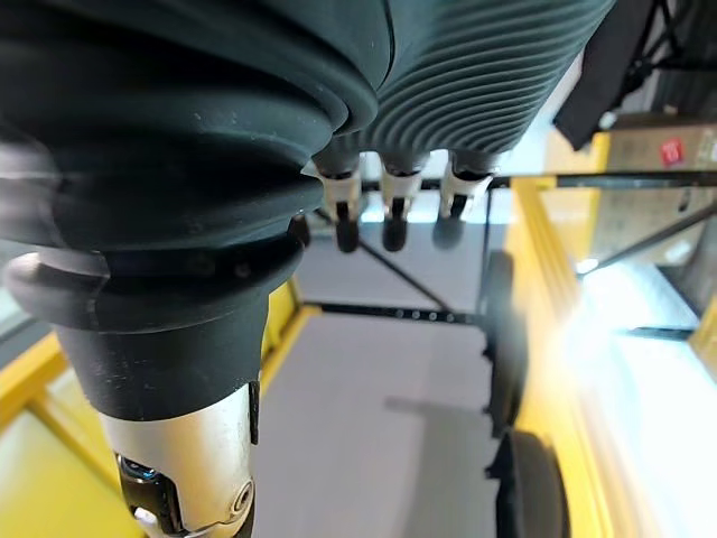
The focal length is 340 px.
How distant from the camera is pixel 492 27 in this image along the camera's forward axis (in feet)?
0.227

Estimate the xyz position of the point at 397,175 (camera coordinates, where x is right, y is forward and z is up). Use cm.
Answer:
(2.0, 14.6, 4.7)

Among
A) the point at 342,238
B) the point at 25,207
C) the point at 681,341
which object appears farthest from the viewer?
the point at 681,341

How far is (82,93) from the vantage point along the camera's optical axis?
0.041 metres

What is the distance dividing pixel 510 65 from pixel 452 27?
0.072ft

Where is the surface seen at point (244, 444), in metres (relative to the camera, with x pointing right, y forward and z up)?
(-0.029, 0.093, -0.044)

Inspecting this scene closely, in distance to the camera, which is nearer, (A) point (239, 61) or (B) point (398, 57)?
(A) point (239, 61)

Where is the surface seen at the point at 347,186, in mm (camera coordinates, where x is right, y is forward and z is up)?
(-1, 154, 44)

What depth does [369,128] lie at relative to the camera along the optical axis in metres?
0.102

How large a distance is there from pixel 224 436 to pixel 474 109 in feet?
0.360

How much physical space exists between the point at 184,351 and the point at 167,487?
0.040 m

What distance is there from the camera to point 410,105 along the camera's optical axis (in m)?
0.093

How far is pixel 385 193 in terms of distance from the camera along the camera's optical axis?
16.6 centimetres

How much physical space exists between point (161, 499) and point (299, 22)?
10.4 cm

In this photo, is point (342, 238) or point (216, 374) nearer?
point (216, 374)

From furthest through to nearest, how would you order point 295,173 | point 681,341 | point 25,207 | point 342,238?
point 681,341, point 342,238, point 295,173, point 25,207

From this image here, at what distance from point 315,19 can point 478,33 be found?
3.9cm

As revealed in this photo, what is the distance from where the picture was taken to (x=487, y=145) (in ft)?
0.372

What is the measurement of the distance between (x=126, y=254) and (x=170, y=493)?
0.204ft

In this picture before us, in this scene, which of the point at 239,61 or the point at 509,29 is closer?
the point at 239,61

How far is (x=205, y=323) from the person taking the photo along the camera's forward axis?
6.6 centimetres

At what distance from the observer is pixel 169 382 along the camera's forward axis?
0.070 m

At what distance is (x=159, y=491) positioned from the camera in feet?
0.266
